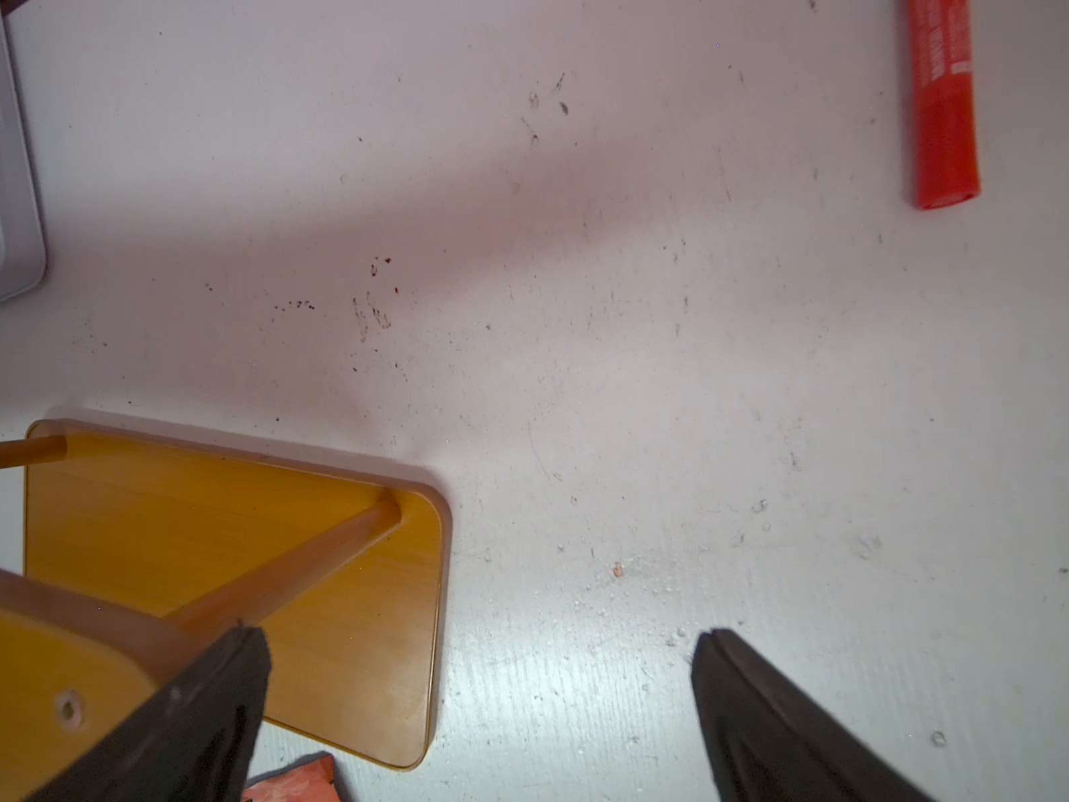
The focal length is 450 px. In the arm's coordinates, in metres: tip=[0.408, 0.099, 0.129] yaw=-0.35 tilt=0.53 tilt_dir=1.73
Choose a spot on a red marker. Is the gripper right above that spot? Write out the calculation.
Red marker: pixel (948, 182)
Spot straight below the gripper: (559, 516)
Offset right in the picture: about 0.134 m
Offset up in the picture: about 0.121 m
Picture right, in the arm's axes = (cos(yaw), sin(yaw)) = (cos(-0.35), sin(-0.35)) = (0.939, -0.343)
Picture up, in the arm's axes = (-sin(yaw), cos(yaw)) = (0.343, 0.939)
Move = offset right * picture right + offset up * picture up = 0.134 * (0.939, -0.343) + 0.121 * (0.343, 0.939) = (0.167, 0.068) m
Goal = tip + move = (0.408, 0.099) + (0.167, 0.068) = (0.575, 0.167) m
Distance to move = sqrt(0.167^2 + 0.068^2) = 0.180 m
Lined up (within 0.02 m)? 0.180 >= 0.02, so no
